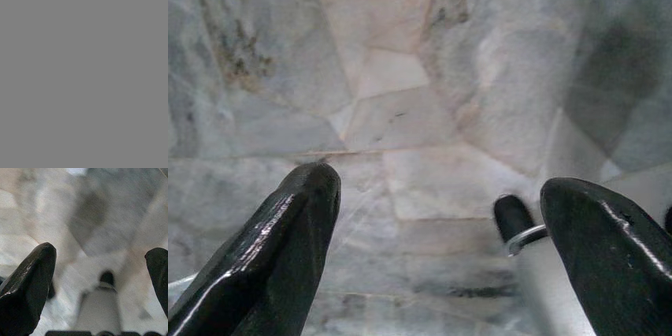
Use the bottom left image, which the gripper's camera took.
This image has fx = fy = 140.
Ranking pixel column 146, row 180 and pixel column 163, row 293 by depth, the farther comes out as pixel column 146, row 180.
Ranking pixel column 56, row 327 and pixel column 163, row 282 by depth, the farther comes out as pixel column 56, row 327.
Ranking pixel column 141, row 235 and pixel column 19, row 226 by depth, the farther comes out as pixel column 19, row 226.
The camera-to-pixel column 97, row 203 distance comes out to 61.0 centimetres.
